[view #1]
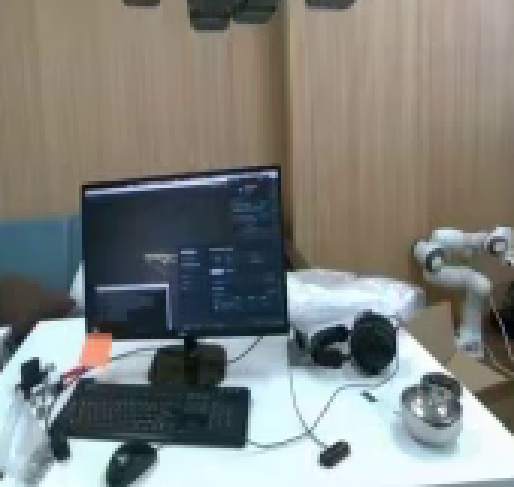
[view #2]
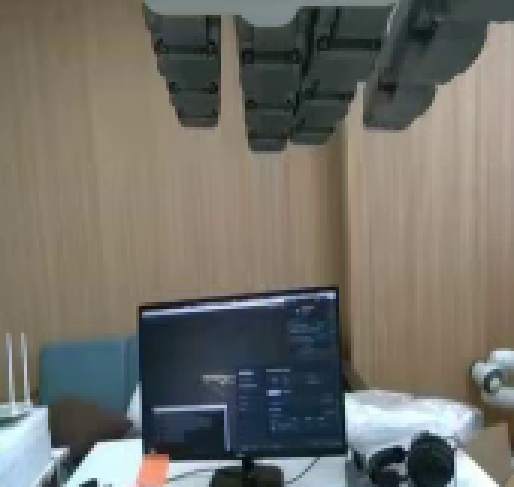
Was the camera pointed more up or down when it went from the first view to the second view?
up

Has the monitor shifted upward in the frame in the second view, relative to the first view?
no

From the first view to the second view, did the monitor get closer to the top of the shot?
no

